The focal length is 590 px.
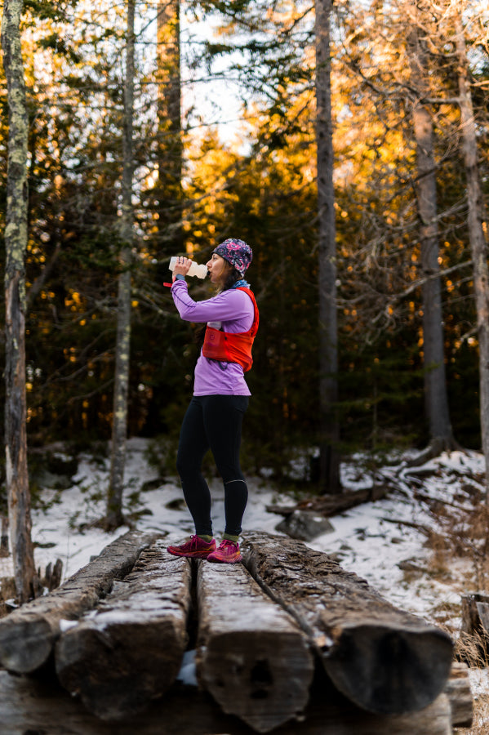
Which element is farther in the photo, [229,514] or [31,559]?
[31,559]

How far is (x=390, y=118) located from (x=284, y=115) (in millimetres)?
2216

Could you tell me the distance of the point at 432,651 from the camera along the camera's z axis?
198 centimetres

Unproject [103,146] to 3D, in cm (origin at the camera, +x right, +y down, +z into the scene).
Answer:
(-269, -420, 1131)

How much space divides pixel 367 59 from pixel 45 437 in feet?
32.5

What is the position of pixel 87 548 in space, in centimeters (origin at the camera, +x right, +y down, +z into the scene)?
(-246, 284, 933)

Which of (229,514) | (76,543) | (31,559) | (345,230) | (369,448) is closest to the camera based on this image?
(229,514)

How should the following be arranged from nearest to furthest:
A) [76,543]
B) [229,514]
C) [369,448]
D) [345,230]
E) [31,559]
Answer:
[229,514], [31,559], [76,543], [369,448], [345,230]

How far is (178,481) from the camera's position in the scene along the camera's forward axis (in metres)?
12.3

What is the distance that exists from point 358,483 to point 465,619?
7636 mm

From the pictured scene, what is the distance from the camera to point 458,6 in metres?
8.80

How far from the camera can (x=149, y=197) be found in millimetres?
11328

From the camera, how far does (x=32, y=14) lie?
29.2 feet

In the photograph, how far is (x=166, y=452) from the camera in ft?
40.3

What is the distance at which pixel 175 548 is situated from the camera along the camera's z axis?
3994 millimetres

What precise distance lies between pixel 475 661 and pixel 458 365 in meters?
10.6

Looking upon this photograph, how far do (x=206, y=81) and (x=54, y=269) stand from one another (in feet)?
16.8

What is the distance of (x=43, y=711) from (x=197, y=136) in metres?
10.9

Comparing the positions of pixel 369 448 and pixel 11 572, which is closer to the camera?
pixel 11 572

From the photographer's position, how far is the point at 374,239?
1062cm

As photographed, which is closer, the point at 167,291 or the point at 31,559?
the point at 31,559

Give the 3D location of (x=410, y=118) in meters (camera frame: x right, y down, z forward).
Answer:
(2.91, -4.37, 10.43)

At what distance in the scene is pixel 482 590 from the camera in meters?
7.57
